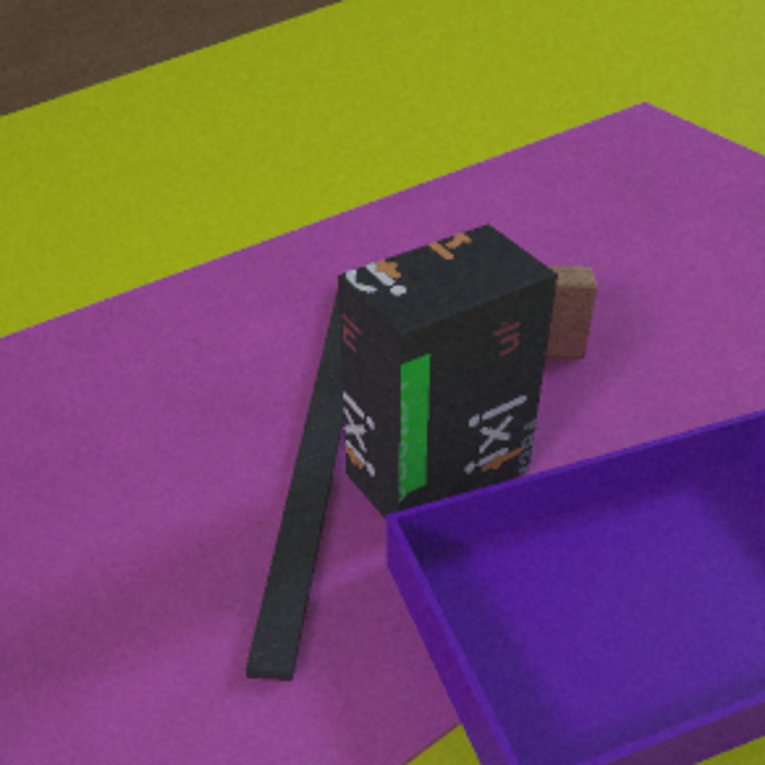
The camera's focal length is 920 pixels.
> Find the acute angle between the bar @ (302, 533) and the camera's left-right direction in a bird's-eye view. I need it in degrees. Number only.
84
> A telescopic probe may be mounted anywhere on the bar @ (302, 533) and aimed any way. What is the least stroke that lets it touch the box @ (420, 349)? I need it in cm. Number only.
0.4
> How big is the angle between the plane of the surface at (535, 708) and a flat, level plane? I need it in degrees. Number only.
0
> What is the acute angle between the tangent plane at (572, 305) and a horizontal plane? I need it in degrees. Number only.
90
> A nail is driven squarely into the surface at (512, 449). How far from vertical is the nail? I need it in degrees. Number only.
90
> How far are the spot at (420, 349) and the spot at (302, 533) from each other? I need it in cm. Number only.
7.0
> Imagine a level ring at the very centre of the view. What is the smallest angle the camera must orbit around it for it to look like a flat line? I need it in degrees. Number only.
40
